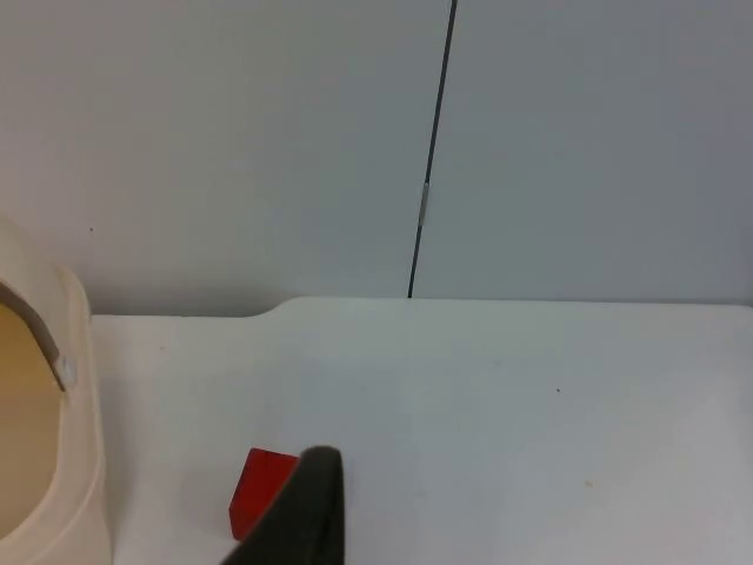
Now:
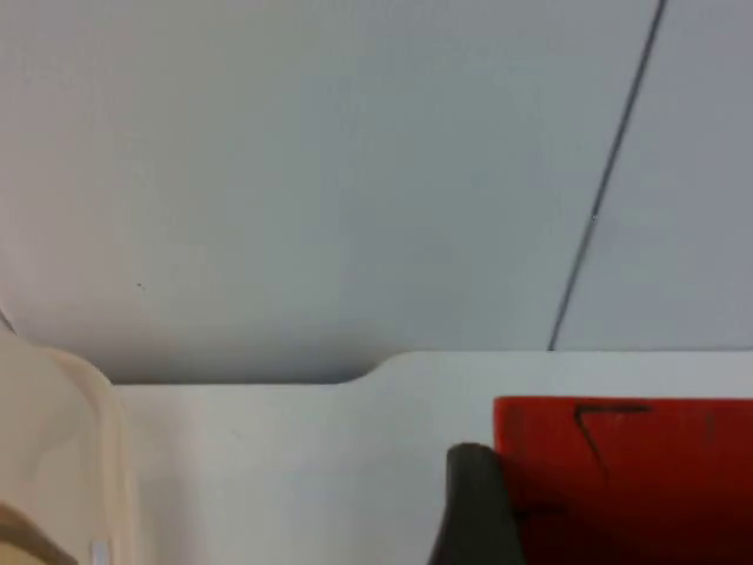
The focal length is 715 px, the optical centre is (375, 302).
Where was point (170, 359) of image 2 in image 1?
[112, 300]
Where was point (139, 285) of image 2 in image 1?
[93, 230]
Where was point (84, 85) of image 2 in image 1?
[68, 68]
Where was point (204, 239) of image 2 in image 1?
[146, 192]
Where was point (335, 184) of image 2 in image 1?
[244, 151]
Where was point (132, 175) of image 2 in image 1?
[96, 138]
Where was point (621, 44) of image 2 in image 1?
[428, 59]
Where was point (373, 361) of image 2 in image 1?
[271, 304]
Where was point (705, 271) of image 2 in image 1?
[510, 231]
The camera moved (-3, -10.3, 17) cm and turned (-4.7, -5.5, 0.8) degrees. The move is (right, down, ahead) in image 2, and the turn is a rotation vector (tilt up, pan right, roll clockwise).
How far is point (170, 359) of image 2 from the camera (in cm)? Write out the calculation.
In image 1: (112, 300)
Lens distortion: small
Without the rotation = (112, 300) rotated by (4.7, 5.5, -0.8) degrees = (186, 245)
Shift in y = 245 - 359 = -114 px
Pixels from centre = 245 - 302 = -57 px
Depth = (focal length * move down - pixels from centre * move ahead) / shift = (715 * (-10.3) - (-57) * 17) / (-114) = (-7364.5 - (-969)) / (-114) = -6395.5 / (-114) = 56.1 cm
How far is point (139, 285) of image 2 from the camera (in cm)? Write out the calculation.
In image 1: (93, 230)
Lens distortion: small
Without the rotation = (93, 230) rotated by (4.7, 5.5, -0.8) degrees = (166, 177)
Shift in y = 177 - 285 = -108 px
Pixels from centre = 177 - 302 = -125 px
Depth = (focal length * move down - pixels from centre * move ahead) / shift = (715 * (-10.3) - (-125) * 17) / (-108) = (-7364.5 - (-2125)) / (-108) = -5239.5 / (-108) = 48.5 cm
